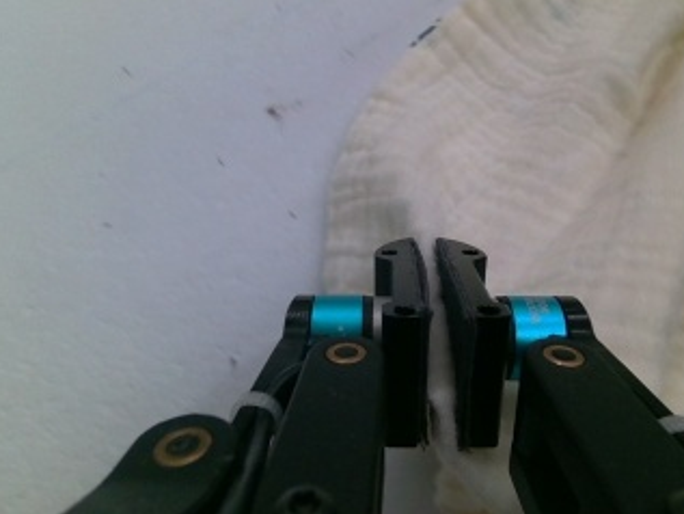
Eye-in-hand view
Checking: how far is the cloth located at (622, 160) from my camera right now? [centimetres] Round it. roughly 14 centimetres
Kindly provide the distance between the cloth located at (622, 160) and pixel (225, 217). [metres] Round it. roughly 0.13 metres
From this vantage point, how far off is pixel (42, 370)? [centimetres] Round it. roughly 13 centimetres
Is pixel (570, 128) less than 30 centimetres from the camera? yes
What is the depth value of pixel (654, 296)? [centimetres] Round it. roughly 10 centimetres
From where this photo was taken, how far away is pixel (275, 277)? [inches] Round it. roughly 5 inches
